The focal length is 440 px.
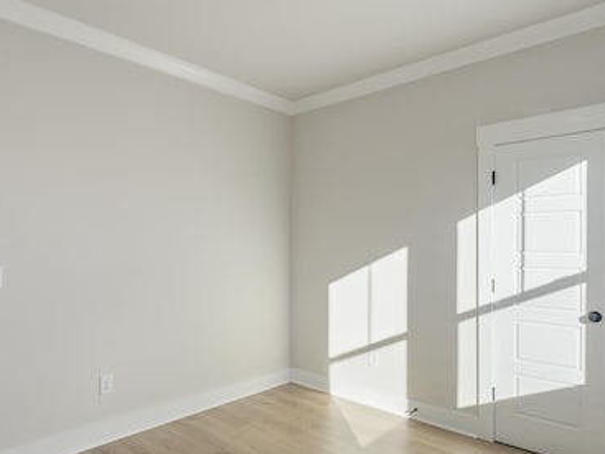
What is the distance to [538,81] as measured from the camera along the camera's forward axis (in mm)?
3295

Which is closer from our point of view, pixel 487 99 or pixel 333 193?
pixel 487 99

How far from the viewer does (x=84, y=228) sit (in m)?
3.00

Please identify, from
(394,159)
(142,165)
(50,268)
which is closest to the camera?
(50,268)

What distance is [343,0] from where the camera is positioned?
9.42 feet

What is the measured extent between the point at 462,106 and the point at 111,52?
2.69 meters

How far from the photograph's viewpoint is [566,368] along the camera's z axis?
3117 mm

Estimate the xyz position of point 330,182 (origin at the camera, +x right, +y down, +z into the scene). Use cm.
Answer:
(25, -43, 445)

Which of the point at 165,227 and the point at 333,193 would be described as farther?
the point at 333,193

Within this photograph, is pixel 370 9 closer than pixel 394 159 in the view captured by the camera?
Yes

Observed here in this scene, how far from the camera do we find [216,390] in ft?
12.8

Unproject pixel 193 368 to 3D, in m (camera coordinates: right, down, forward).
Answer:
(-0.96, 1.23, 3.72)

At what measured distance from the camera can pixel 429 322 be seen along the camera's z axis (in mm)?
3718

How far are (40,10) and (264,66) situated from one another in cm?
174

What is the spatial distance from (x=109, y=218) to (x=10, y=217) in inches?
26.1

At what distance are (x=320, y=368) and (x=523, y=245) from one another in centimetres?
220

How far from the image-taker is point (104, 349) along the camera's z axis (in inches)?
122

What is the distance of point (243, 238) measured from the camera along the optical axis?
13.9 feet

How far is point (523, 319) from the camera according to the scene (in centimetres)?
329

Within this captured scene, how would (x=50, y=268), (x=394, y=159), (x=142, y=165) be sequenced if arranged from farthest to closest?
(x=394, y=159), (x=142, y=165), (x=50, y=268)

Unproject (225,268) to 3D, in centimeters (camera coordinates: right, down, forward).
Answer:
(-74, 39, 405)

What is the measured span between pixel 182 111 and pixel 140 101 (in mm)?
393

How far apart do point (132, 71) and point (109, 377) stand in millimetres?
2308
